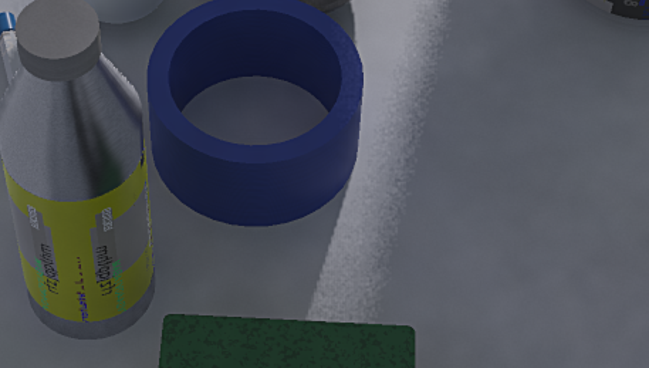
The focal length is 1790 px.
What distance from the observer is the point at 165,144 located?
0.775 m

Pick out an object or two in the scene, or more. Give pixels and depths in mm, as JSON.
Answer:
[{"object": "bottle", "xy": [75, 175], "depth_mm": 659}]

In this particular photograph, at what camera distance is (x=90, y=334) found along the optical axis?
0.753 metres

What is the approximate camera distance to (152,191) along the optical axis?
80.2 cm

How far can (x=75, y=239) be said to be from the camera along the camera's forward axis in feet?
2.273

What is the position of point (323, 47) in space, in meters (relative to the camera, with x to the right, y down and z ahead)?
(-0.001, -0.061, 0.802)

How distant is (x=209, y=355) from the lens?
0.709 meters

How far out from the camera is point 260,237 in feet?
2.589

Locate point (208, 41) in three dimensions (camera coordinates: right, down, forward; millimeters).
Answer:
(-53, -65, 810)

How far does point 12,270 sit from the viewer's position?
0.775m

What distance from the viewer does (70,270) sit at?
711 millimetres
